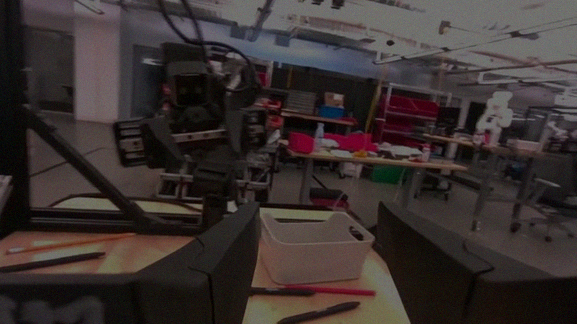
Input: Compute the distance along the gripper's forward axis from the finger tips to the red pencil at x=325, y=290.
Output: 28.7 centimetres.
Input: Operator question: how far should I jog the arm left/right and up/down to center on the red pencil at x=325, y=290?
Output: Right by 4.9 centimetres / down by 31.6 centimetres.
